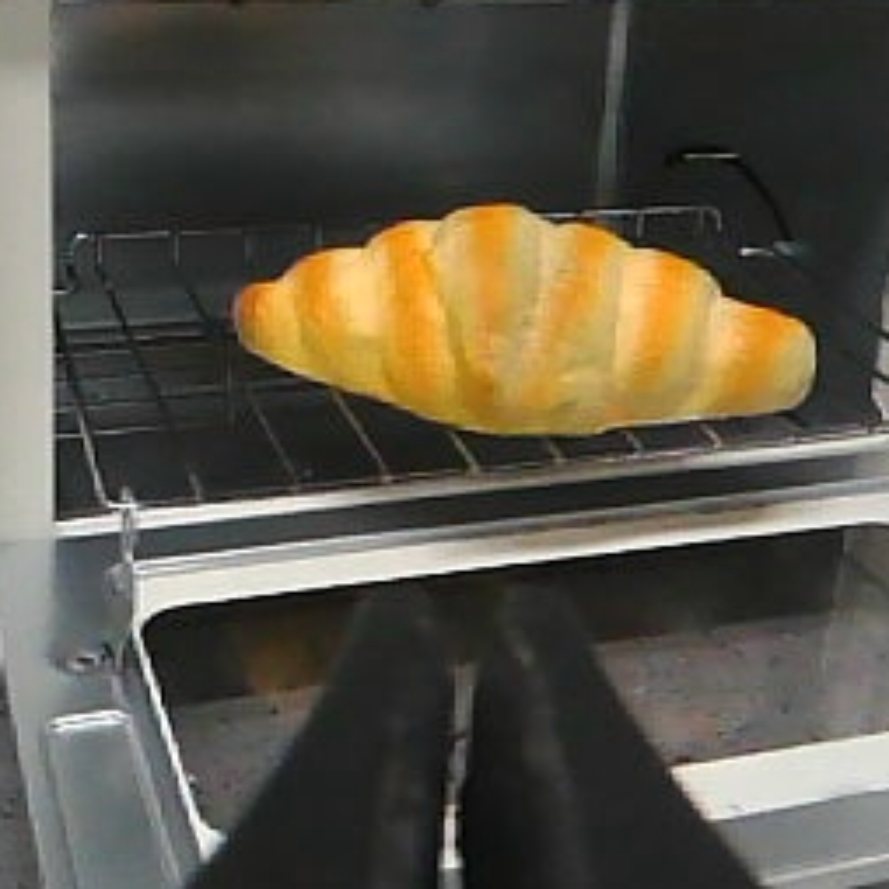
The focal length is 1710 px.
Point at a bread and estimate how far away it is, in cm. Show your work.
Position in the image: (491, 320)
Endpoints: (236, 318), (789, 318)
Span in pixels = 789 - 236 = 553 px
True span ~ 15.2 cm
Distance = focal length * true span / span in pixels = 1710 * 15.2 / 553 = 47.0 cm
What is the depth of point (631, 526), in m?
0.483
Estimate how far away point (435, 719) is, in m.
0.096
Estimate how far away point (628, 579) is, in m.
0.520
